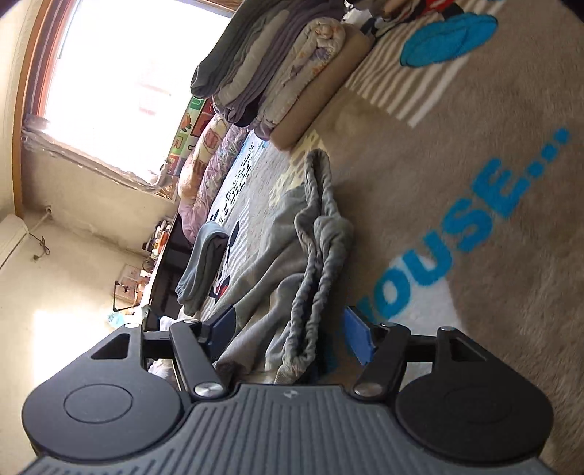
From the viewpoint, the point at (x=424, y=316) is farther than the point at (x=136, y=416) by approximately 3.3 in.
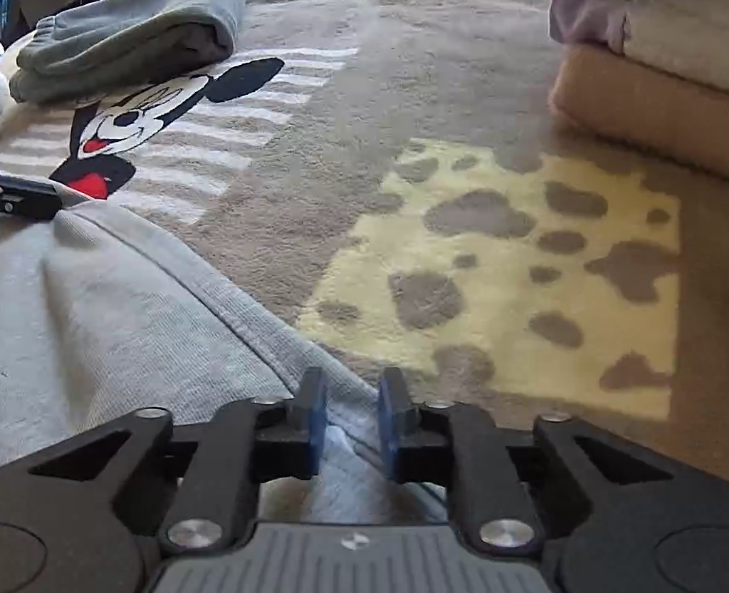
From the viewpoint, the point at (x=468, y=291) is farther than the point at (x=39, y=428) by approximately 1.7 in.
